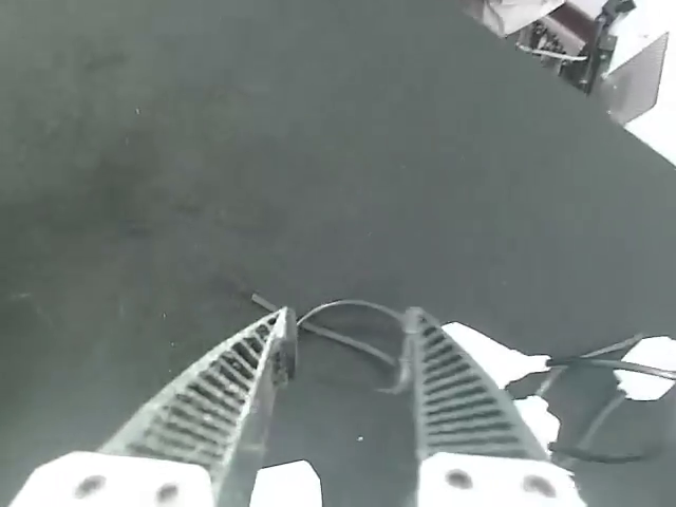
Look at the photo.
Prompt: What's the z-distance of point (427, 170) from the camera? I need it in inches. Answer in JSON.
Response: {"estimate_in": 14.3}

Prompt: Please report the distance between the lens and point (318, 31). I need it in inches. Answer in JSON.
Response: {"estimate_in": 14.7}

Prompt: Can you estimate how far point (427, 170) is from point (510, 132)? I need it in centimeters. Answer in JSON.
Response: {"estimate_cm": 8.9}

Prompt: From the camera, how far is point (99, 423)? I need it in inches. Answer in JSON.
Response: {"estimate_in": 10.3}

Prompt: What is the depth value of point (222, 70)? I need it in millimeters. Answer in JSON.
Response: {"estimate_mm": 340}

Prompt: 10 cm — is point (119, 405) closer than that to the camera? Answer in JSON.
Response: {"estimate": false}

